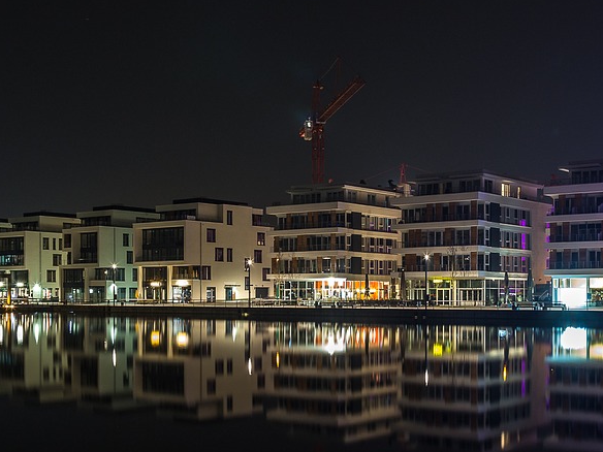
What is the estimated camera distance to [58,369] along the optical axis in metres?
38.5

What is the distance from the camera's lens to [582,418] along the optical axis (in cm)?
2210

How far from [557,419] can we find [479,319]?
5054 cm

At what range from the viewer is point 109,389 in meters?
31.0

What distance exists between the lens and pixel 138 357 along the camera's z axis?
43756 mm

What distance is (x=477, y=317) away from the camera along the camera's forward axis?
72924mm

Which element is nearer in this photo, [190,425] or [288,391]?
[190,425]

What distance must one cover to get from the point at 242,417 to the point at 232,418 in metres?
0.25

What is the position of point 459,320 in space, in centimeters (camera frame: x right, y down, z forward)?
(1267, 758, 7320)

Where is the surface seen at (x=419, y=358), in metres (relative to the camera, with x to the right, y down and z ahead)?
(5.15, 5.76, 40.06)

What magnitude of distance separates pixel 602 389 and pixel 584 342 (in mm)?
24817

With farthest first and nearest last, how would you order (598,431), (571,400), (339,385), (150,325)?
1. (150,325)
2. (339,385)
3. (571,400)
4. (598,431)

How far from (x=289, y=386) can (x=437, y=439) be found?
10888 mm

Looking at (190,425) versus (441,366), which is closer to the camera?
(190,425)

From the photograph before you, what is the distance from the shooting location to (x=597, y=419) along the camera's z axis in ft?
71.7

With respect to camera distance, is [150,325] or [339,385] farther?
[150,325]

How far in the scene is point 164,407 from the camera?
26344 millimetres

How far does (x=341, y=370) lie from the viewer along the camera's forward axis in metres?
34.9

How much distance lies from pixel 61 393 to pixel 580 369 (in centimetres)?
1824

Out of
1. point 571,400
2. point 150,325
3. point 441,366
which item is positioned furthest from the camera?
point 150,325

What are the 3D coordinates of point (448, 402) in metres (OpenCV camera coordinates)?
(4.05, 4.87, 25.30)

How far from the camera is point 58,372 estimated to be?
37610 millimetres

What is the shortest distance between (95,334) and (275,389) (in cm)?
3740
